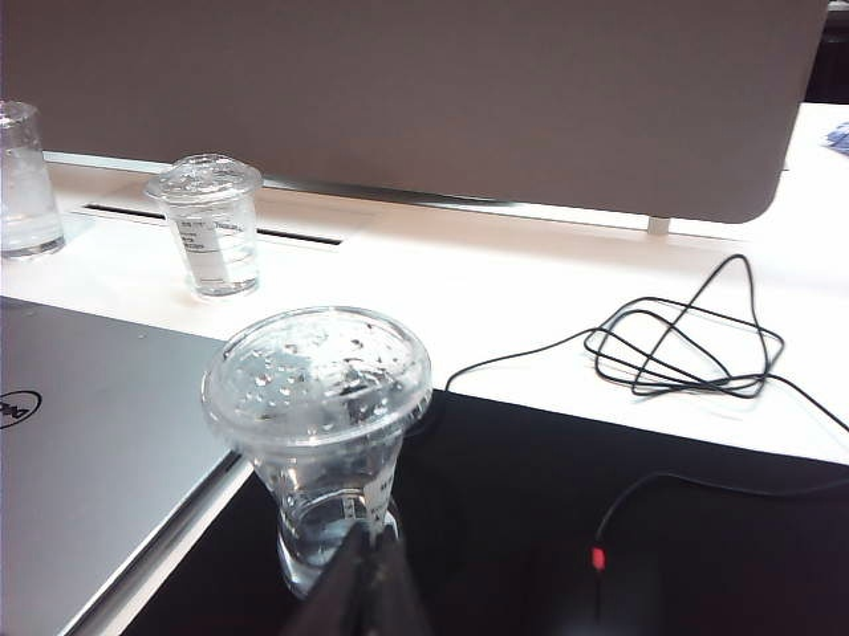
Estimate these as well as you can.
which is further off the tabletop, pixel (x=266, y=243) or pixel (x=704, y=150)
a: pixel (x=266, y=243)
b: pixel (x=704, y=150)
b

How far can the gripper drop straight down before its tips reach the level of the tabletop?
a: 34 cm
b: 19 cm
b

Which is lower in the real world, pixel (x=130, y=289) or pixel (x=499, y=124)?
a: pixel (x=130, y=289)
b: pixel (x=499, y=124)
a

